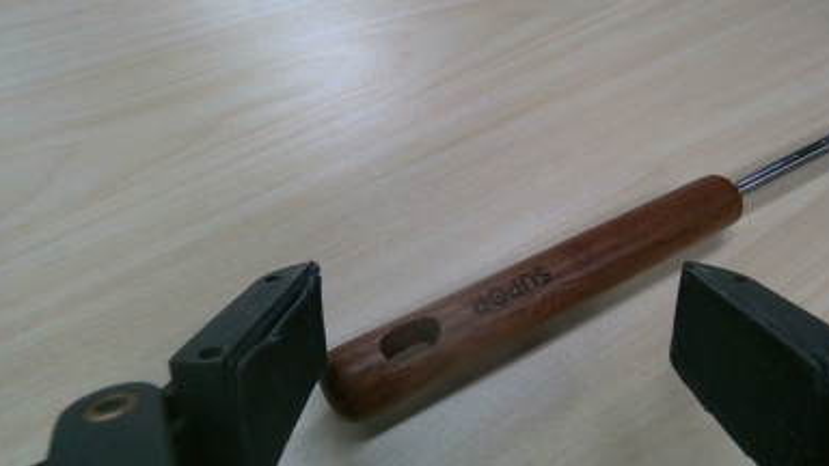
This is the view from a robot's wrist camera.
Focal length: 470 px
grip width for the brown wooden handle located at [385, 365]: 1.6 centimetres.
